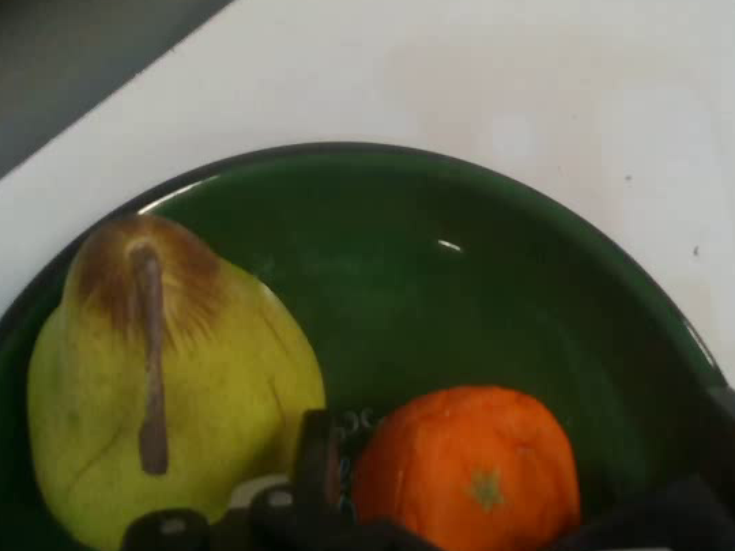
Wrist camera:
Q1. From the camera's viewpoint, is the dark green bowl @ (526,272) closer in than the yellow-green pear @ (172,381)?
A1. nope

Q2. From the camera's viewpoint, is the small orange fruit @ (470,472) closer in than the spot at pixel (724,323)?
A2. yep

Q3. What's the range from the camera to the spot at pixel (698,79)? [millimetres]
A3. 337 mm

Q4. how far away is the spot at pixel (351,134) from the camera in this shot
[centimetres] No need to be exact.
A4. 30 cm

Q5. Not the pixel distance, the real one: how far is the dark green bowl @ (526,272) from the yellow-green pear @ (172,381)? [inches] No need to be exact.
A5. 5 in

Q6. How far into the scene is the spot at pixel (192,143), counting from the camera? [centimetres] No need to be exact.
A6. 28 cm

